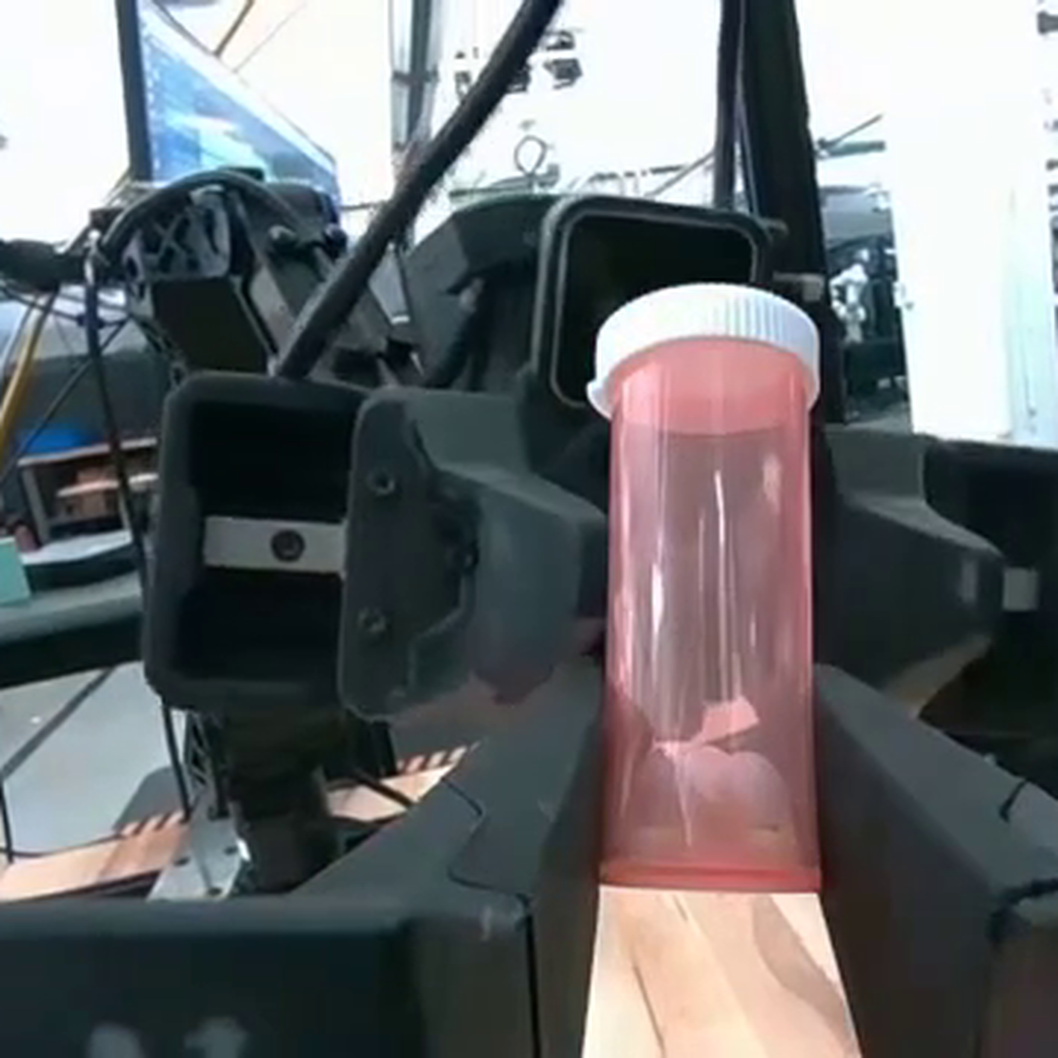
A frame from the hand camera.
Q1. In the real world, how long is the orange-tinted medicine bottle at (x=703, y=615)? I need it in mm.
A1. 63 mm

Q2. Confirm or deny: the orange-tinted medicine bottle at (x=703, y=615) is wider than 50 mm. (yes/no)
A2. no

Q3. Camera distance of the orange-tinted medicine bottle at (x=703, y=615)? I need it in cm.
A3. 9.6 cm

